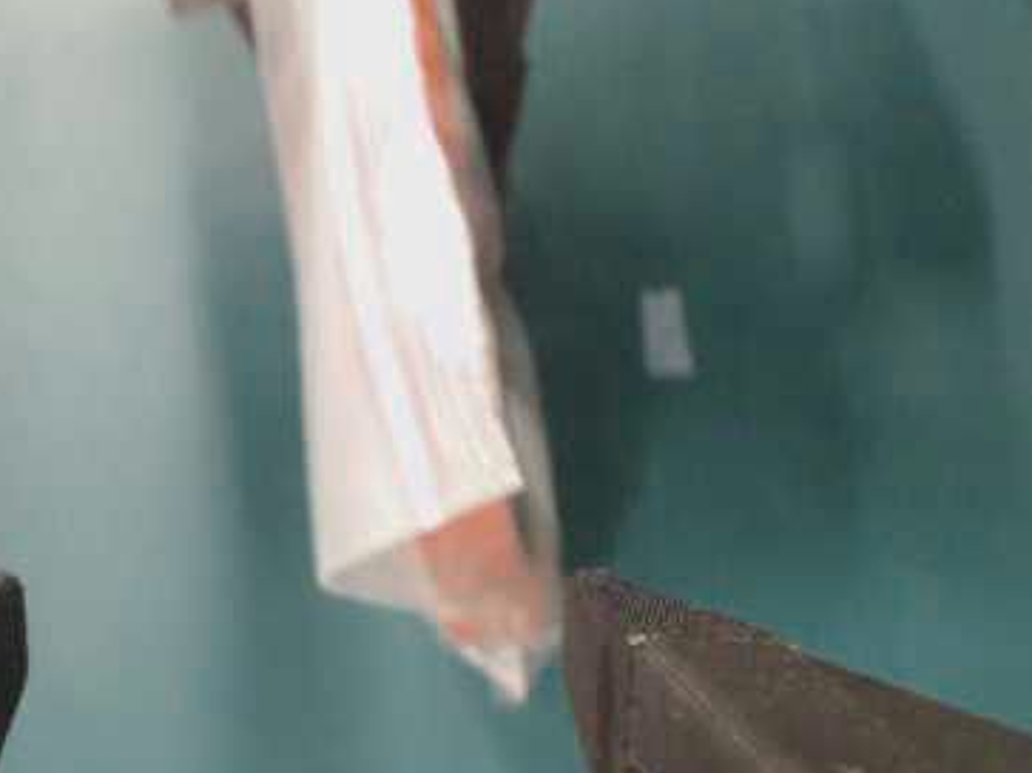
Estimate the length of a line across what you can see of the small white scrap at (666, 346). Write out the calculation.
Actual size ≈ 2.1 cm
Endpoints: (656, 287), (672, 380)
Size in pixels = √((672 - 656)² + (380 - 287)²) = 94 px
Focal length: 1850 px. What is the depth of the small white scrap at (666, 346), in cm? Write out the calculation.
Distance from the camera = focal length · actual size / size in pixels = 1850 · 2.1 / 94 = 41.3 cm
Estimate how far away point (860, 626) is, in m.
0.371
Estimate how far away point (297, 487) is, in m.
0.397
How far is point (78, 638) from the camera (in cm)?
39.8
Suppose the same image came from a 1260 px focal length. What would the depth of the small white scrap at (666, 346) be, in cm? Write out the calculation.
Distance from the camera = focal length · actual size / size in pixels = 1260 · 2.1 / 94 = 28.1 cm
